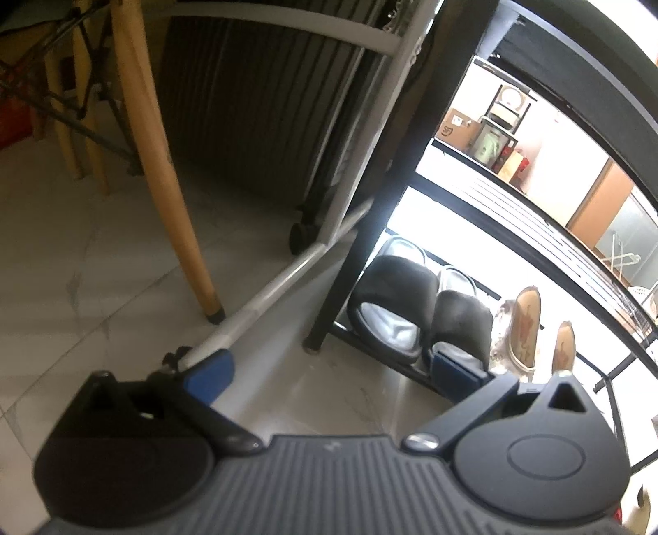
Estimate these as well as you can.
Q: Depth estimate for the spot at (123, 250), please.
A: about 40.2 cm
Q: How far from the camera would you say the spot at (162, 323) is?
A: about 35.0 cm
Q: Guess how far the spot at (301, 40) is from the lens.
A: about 32.0 cm
